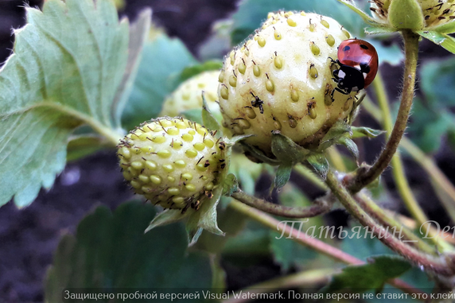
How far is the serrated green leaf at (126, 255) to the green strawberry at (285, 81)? 2.0in
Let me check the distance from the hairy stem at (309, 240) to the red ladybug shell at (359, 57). 1.7in
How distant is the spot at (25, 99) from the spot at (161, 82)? 1.6in
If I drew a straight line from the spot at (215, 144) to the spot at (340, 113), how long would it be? 0.7in
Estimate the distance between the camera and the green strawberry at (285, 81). 3.0in
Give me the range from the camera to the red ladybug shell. 3.0in
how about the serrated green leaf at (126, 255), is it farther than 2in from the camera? yes
